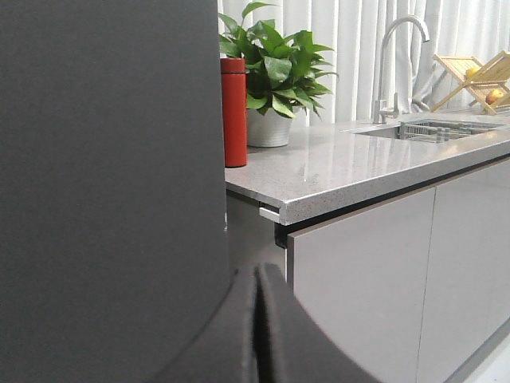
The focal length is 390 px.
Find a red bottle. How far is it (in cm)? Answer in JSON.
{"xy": [234, 112], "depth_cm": 85.4}
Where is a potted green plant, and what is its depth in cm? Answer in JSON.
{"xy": [275, 76], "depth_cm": 96.9}
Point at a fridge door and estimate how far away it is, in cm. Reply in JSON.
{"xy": [111, 183], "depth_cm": 41.7}
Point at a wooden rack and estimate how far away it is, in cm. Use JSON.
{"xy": [478, 76], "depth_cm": 197.1}
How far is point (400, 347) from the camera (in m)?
1.00
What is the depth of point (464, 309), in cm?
122.4
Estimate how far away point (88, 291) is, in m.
0.42
